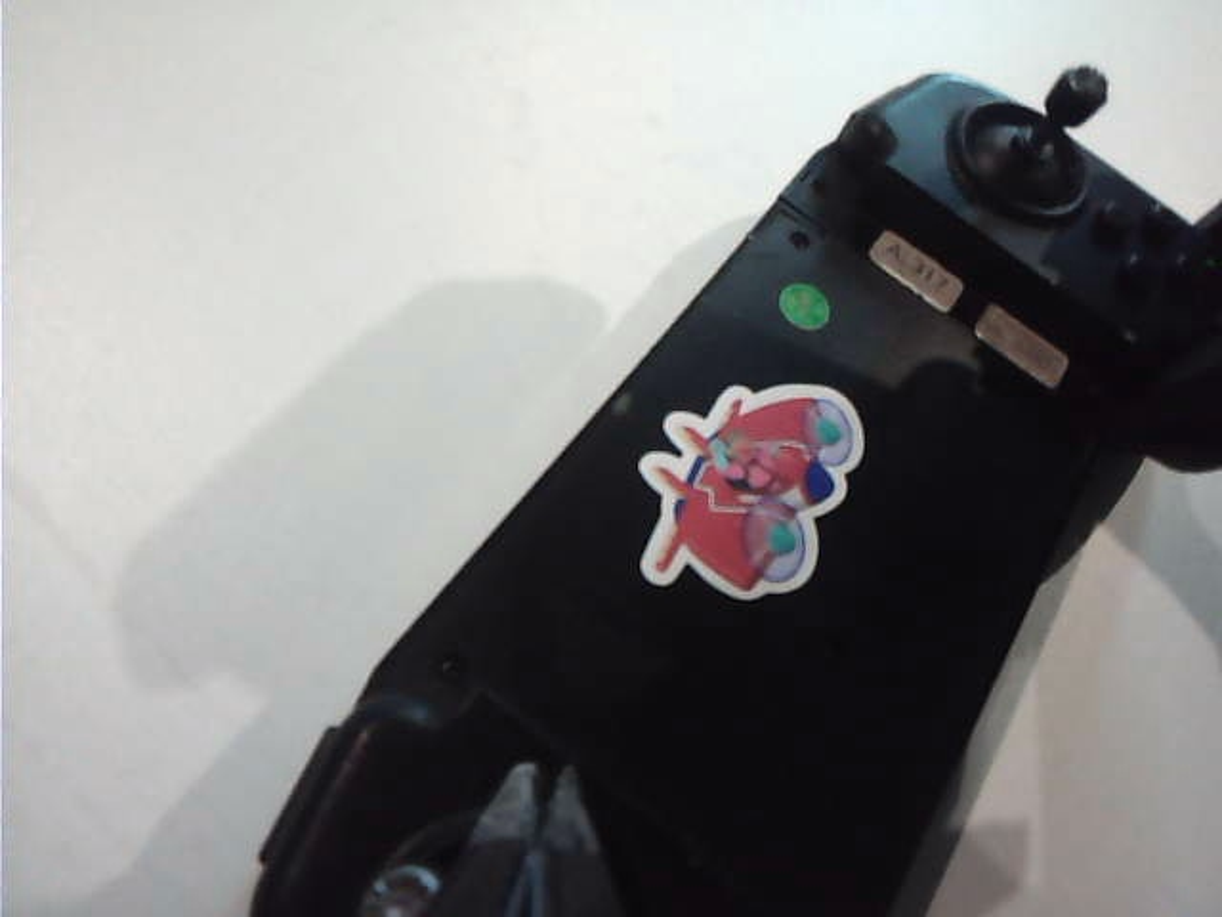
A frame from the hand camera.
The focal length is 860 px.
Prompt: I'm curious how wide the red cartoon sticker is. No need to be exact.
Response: 0.03 metres

